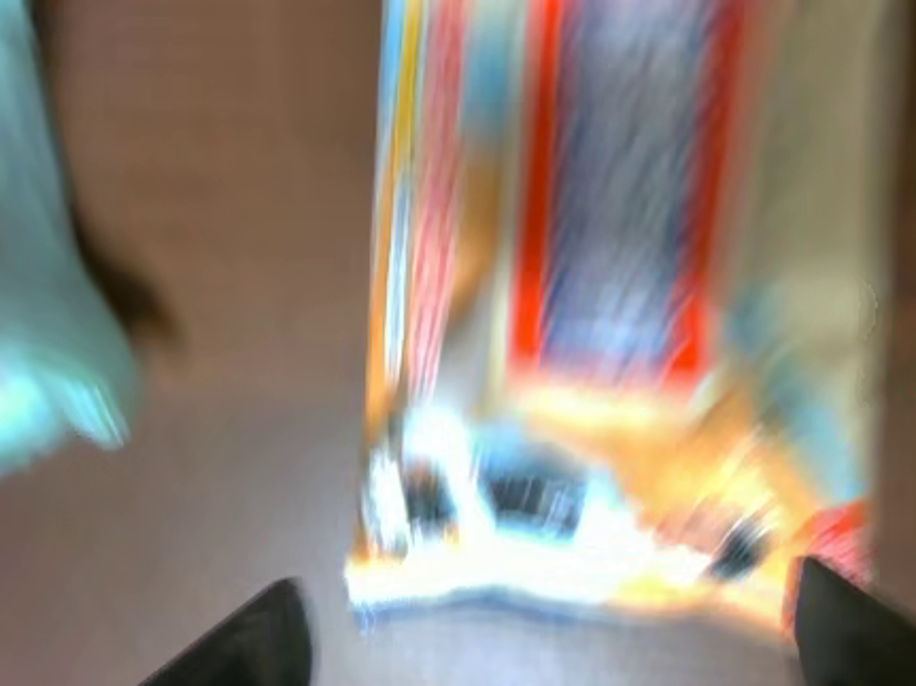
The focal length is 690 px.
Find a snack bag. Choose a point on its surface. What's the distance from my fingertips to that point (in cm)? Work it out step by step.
Where the fingertips would meet: at (532, 632), depth ≈ 9.5 cm
Snack bag: at (628, 304), depth ≈ 17.9 cm
Forward = object depth - fingertip depth = 17.9 - 9.5 = 8.4 cm
Right of the fingertips ≈ 2.5 cm
Down from the fingertips ≈ -5.4 cm
Distance = sqrt(forward^2 + right^2 + down^2) = sqrt(8.4^2 + 2.5^2 + (-5.4)^2) = 10.3 cm
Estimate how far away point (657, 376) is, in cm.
18.1
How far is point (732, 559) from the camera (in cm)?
18.7
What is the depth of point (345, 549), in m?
0.191
